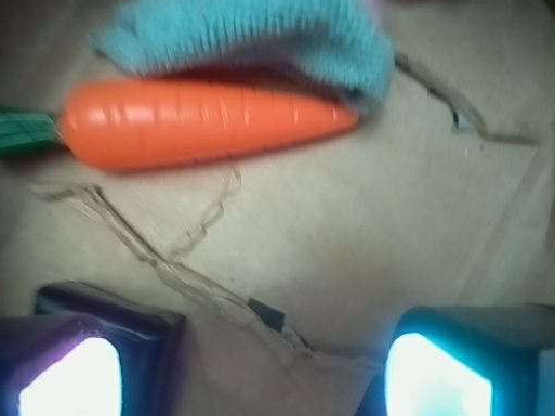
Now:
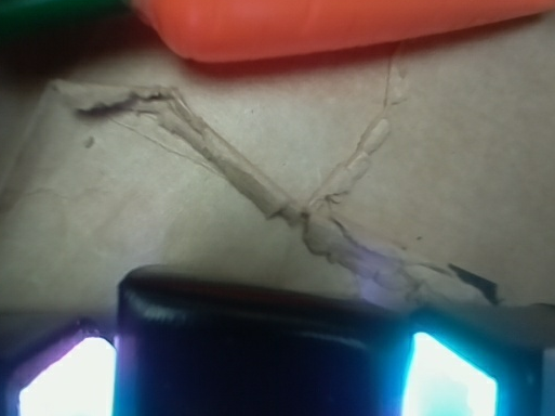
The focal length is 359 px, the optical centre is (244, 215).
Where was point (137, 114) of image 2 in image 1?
[75, 198]
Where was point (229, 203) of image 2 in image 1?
[120, 251]
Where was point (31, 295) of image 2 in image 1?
[13, 293]
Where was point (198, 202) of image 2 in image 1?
[103, 249]
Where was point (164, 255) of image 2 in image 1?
[83, 278]
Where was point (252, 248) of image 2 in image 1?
[131, 278]
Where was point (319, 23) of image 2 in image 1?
[159, 156]
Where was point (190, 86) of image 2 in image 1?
[106, 182]
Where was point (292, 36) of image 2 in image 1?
[146, 162]
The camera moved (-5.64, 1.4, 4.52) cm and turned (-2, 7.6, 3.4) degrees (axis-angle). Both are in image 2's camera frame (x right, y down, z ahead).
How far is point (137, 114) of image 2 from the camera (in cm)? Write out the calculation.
Match in image 1: (75, 198)
Lens distortion: small
Without the rotation = (75, 198) rotated by (2, -7.6, -3.4) degrees = (11, 196)
Parallax in x = 11 − 137 = -126 px
Pixels from centre = 11 − 244 = -233 px
Depth = (focal length × move right − pixels from centre × move ahead) ÷ parallax = (359 × (-5.64) − (-233) × 4.52) ÷ (-126) = (-2024.76 − (-1053.16)) ÷ (-126) = -971.6 ÷ (-126) = 7.7 cm
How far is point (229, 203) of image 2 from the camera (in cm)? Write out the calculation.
Match in image 1: (120, 251)
Lens distortion: small
Without the rotation = (120, 251) rotated by (2, -7.6, -3.4) degrees = (67, 249)
Parallax in x = 67 − 229 = -162 px
Pixels from centre = 67 − 244 = -177 px
Depth = (focal length × move right − pixels from centre × move ahead) ÷ parallax = (359 × (-5.64) − (-177) × 4.52) ÷ (-162) = (-2024.76 − (-800.04)) ÷ (-162) = -1224.72 ÷ (-162) = 7.6 cm
